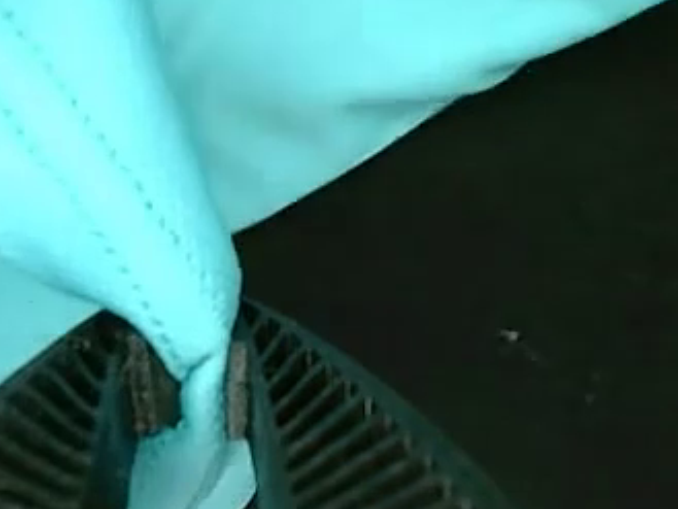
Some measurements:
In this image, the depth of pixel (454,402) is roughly 24.3cm.
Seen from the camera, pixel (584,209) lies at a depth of 22.8cm.
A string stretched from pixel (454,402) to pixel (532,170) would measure 6.3cm.
